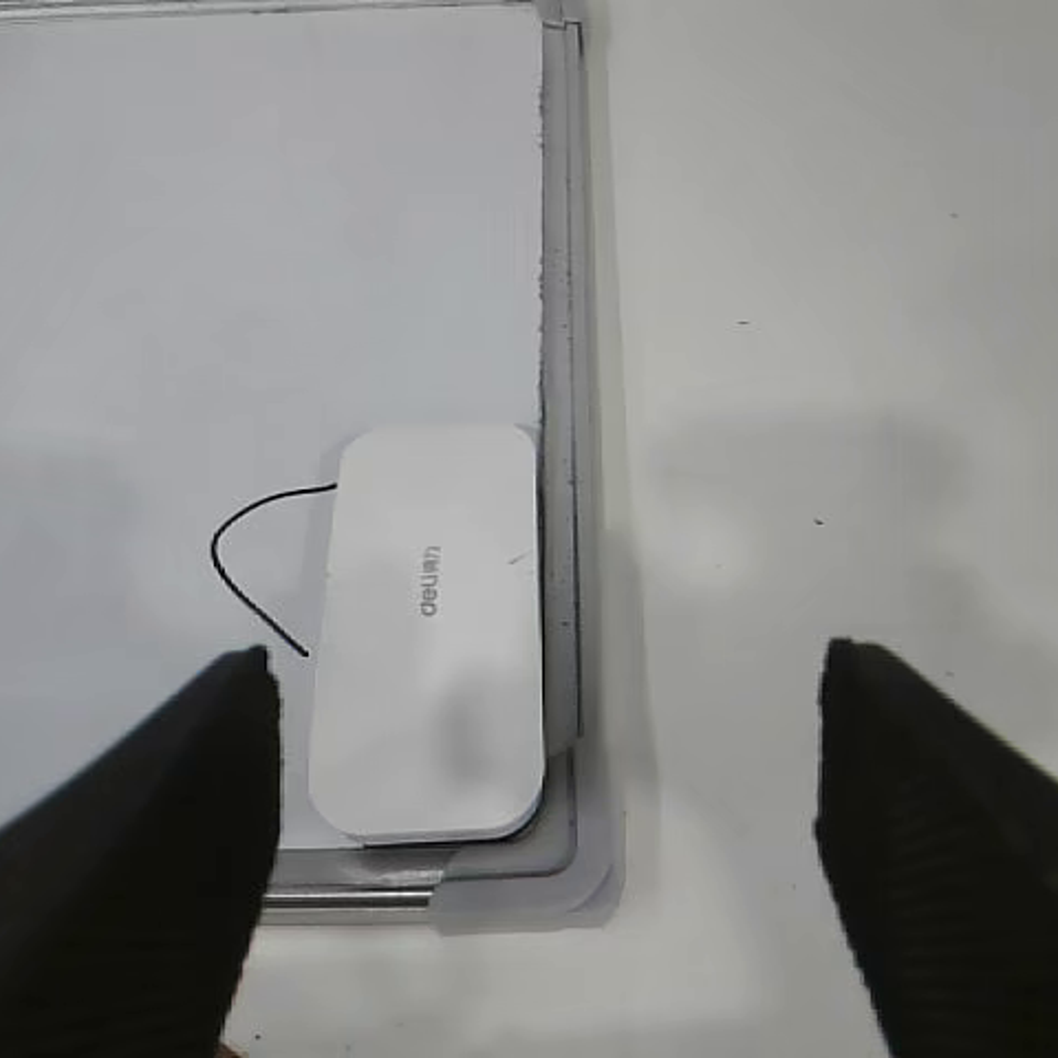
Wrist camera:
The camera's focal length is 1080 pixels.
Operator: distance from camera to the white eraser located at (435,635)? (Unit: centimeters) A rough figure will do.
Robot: 30 centimeters
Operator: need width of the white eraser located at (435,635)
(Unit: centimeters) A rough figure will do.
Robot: 6 centimeters
